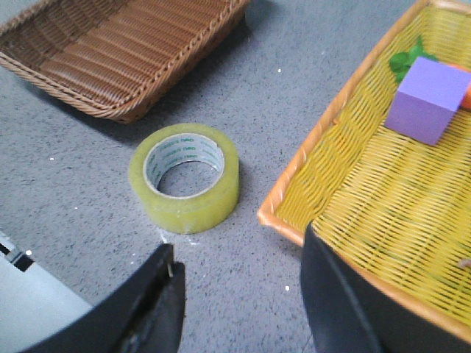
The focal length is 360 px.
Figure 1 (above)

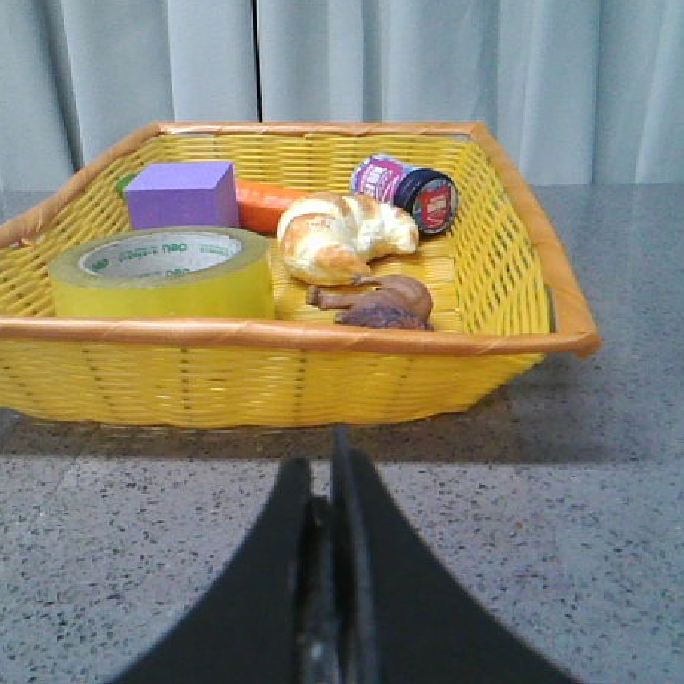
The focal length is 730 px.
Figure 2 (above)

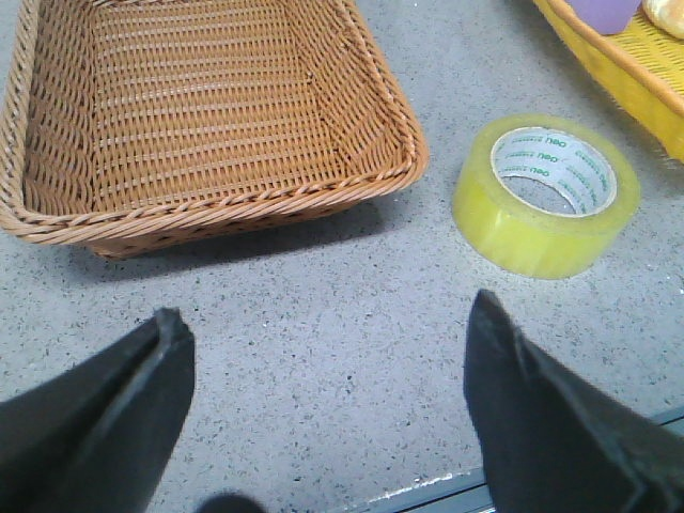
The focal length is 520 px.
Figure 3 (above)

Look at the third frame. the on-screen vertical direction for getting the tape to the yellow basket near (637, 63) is up
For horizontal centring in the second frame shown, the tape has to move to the right.
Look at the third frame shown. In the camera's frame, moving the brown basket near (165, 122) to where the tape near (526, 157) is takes 27 centimetres right, 3 centimetres down and 0 centimetres back.
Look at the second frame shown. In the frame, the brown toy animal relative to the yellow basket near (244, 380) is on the right.
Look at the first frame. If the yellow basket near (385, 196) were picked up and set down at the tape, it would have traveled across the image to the left.
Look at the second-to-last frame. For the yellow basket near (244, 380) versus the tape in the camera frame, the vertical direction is down.
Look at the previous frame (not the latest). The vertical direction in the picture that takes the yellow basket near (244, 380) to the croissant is up.
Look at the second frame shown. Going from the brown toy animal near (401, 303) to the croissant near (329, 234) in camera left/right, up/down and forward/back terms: 3 centimetres left, 4 centimetres up and 10 centimetres forward.
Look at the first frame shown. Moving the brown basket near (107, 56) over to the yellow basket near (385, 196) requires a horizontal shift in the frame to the right.
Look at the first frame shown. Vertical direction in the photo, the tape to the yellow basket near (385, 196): down.
